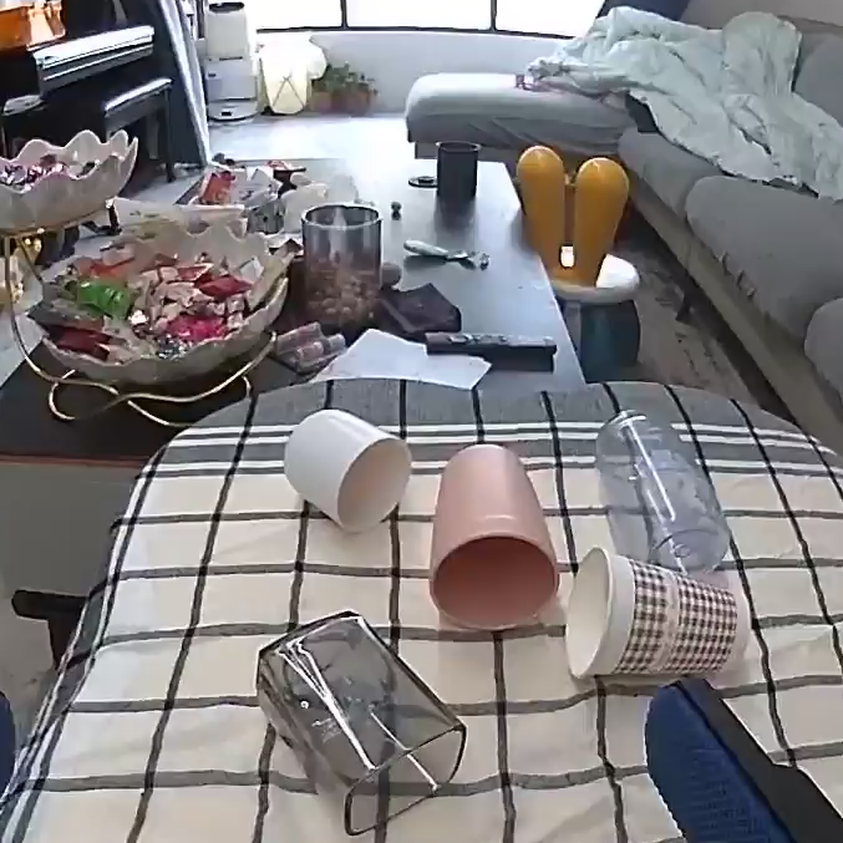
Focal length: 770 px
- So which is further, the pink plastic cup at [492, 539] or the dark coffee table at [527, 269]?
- Of the pink plastic cup at [492, 539] and the dark coffee table, the one farther from the camera is the dark coffee table.
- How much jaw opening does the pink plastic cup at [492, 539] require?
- To grasp the pink plastic cup at [492, 539], the gripper must open about 6.6 cm.
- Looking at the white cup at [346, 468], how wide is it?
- Width-wise, the white cup at [346, 468] comes in at 8.7 cm.
